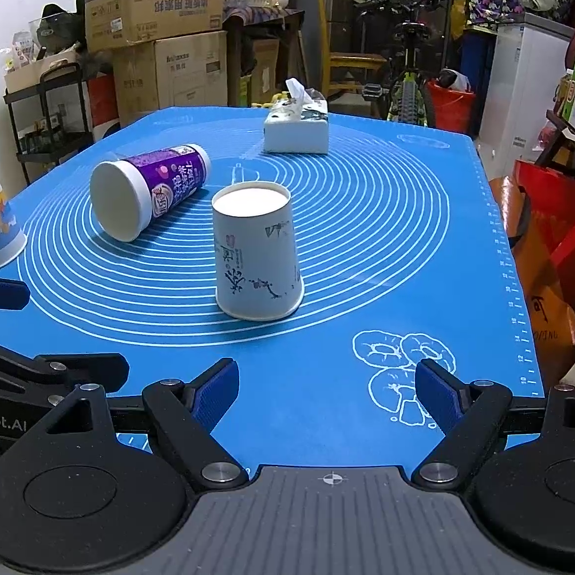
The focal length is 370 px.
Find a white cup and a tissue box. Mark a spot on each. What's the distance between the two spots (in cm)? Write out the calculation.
White cup: pixel (258, 273), depth ≈ 22.6 cm
Tissue box: pixel (293, 130), depth ≈ 46.3 cm
Difference in the image plane ≈ 19.5 cm
Depth difference = 46.3 − 22.6 = 23.7 cm
Straight-line distance = √(difference in the image plane² + depth difference²) = √(19.5² + 23.7²) = 30.7 cm
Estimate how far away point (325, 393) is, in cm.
20.6
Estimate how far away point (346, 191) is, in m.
0.402
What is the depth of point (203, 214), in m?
0.351
